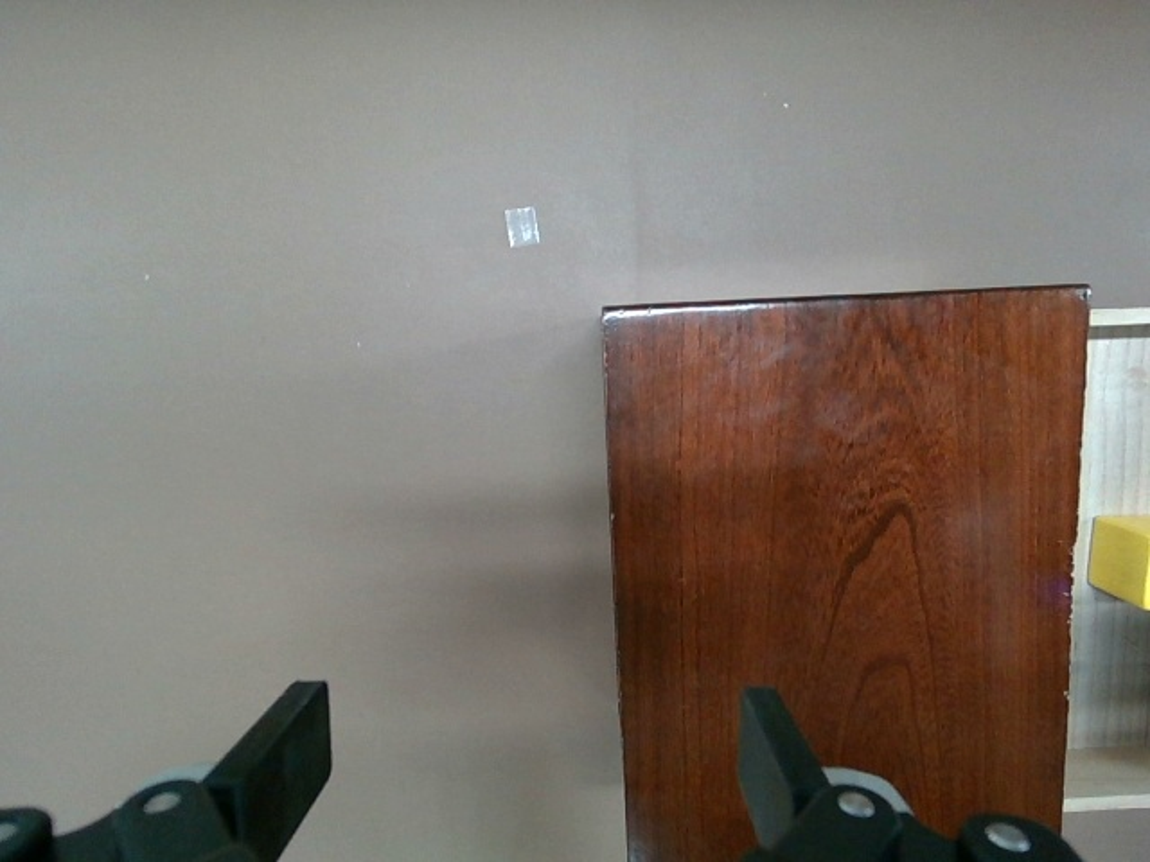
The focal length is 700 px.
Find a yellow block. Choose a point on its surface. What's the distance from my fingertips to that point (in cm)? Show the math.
Where the fingertips would meet: at (536, 701), depth ≈ 16.4 cm
Yellow block: at (1120, 548), depth ≈ 45.0 cm
Ahead = object depth − fingertip depth = 45.0 − 16.4 = 28.6 cm
Right of the fingertips ≈ 36.3 cm
Down from the fingertips ≈ 1.0 cm
Total distance = √(ahead² + right² + down²) = √(28.6² + 36.3² + 1.0²) = 46.2 cm
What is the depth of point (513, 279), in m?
0.566
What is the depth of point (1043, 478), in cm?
37.4
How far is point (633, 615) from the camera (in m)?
0.387
